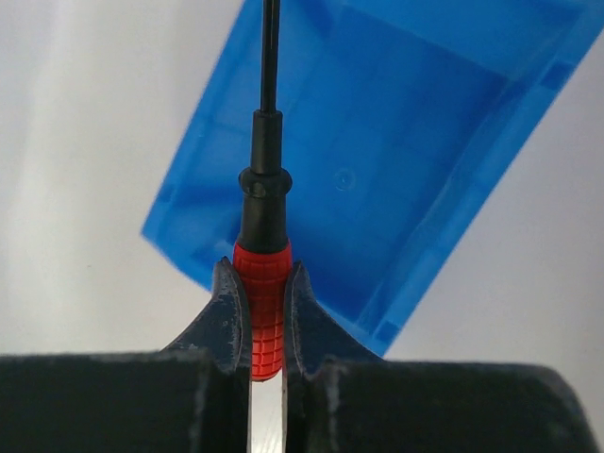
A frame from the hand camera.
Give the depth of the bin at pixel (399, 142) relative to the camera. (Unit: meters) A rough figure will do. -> 0.30 meters
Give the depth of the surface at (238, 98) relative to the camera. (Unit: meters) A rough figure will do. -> 0.24 meters
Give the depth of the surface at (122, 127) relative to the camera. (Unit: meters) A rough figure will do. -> 0.36 meters
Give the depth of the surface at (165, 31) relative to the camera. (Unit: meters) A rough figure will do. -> 0.34 meters
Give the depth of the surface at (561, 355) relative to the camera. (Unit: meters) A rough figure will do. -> 0.29 meters
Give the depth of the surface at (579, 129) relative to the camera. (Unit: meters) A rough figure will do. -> 0.27 meters
